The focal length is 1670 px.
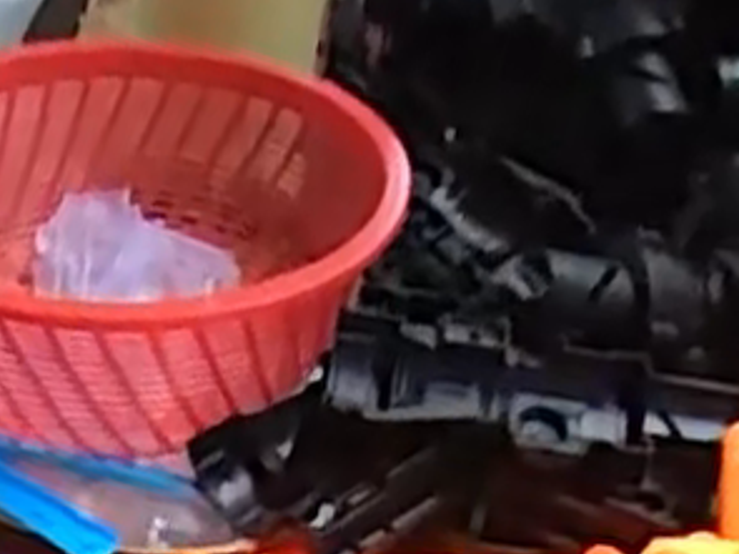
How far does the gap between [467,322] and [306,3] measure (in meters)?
0.189

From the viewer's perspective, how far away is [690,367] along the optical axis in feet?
1.690

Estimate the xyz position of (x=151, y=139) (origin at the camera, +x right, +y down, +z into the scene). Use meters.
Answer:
(-0.084, -0.053, 0.643)

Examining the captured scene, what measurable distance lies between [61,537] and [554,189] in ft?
0.694

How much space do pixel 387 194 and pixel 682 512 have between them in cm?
12.8

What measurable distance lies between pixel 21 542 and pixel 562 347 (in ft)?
0.567

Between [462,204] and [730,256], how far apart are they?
95mm

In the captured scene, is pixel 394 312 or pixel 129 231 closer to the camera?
pixel 394 312

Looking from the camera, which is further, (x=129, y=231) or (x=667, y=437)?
(x=129, y=231)

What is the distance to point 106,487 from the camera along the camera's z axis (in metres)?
0.502

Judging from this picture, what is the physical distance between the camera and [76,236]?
609 mm

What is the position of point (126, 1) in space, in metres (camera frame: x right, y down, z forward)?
(-0.125, -0.143, 0.857)

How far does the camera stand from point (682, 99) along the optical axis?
1.892ft

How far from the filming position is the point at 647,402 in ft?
1.663

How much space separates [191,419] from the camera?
51.1 cm

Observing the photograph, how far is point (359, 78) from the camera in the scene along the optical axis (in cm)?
59.9

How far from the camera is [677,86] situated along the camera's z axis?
1.888 ft

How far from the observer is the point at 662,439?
19.33 inches

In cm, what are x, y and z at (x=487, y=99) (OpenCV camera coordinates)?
(4.0, -6.2, 59.4)

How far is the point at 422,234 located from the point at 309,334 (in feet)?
0.237
